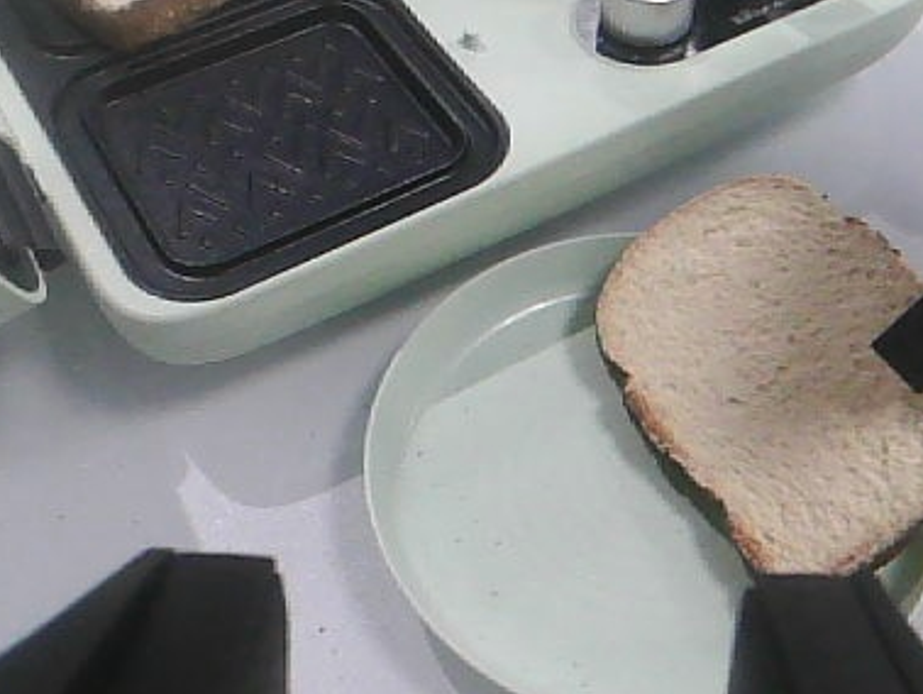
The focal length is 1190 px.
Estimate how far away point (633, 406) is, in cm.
39.6
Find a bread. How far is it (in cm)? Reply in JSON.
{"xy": [743, 314], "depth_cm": 40.2}
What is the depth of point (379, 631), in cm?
37.2
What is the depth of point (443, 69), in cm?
43.4
